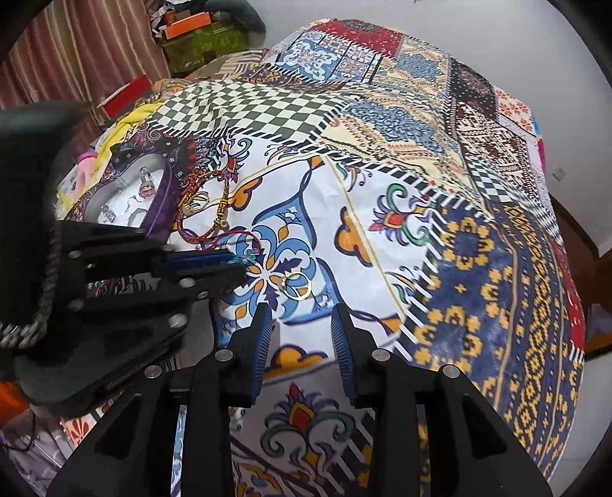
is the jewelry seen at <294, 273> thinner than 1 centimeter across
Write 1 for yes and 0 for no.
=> 0
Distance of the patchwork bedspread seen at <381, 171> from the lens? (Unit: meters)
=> 0.16 meters
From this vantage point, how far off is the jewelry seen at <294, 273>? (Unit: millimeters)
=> 156 millimeters
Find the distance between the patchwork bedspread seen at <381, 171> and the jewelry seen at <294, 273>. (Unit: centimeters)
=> 10 centimeters
